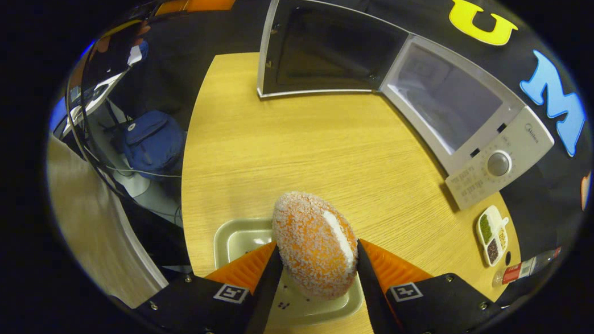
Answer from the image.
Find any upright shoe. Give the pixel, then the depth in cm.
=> I can't see the upright shoe here.
